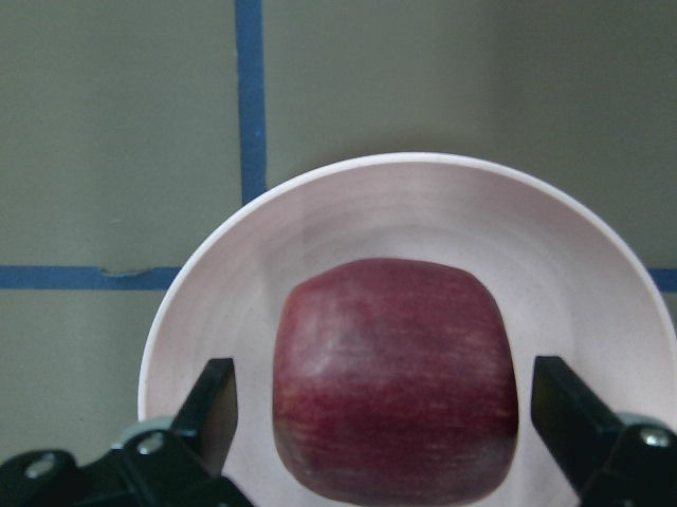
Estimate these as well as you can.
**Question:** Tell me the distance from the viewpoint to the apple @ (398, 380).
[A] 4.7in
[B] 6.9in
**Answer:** A

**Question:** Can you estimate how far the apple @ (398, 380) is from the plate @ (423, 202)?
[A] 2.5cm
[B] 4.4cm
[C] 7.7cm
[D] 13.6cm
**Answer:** C

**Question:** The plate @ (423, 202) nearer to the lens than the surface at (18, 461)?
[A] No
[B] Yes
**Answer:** A

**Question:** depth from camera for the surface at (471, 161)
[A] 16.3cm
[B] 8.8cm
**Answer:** A

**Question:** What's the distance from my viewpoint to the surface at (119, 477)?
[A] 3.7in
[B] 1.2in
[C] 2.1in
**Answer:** A

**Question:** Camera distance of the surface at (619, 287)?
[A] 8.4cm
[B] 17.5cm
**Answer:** B

